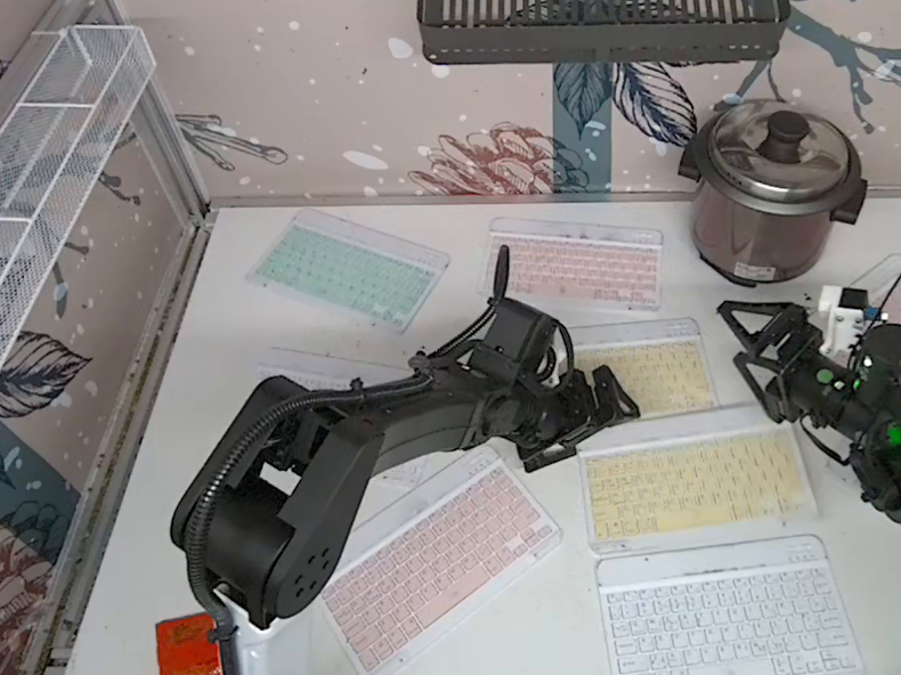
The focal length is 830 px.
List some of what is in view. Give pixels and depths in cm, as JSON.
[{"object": "green keyboard", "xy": [384, 279], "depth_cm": 113.7}, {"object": "steel rice cooker", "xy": [777, 180], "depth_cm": 99.9}]
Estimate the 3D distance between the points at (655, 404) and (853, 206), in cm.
34.3
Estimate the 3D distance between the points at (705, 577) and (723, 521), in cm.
6.2
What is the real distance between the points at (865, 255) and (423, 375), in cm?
71.5
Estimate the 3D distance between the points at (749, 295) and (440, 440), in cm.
57.6
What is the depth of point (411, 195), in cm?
127.6
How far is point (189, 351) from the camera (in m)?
1.08
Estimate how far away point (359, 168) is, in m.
1.24
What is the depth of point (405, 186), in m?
1.26
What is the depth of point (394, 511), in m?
0.92
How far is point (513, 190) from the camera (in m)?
1.27
